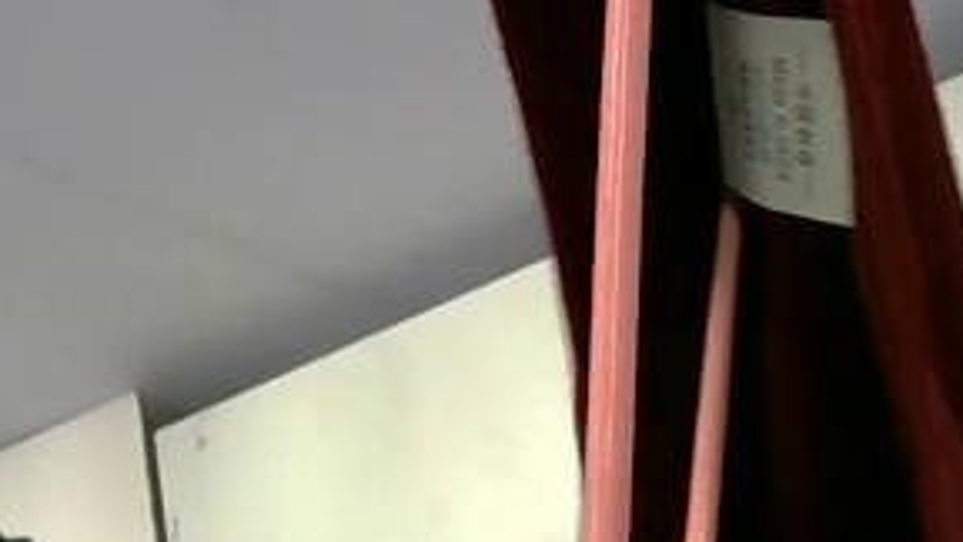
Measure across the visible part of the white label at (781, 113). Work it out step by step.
Actual size: about 2.4 cm
Edge pixels: (772, 18), (792, 211)
Size in pixels = sqrt((792 - 772)^2 + (211 - 18)^2) = 194 px
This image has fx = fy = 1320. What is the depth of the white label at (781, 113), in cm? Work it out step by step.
Distance from the camera = focal length * actual size / size in pixels = 1320 * 2.4 / 194 = 16.3 cm
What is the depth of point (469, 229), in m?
0.836
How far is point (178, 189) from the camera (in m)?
0.754
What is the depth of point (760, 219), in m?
0.177
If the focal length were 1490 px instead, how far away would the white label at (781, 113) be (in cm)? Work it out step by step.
Distance from the camera = focal length * actual size / size in pixels = 1490 * 2.4 / 194 = 18.4 cm
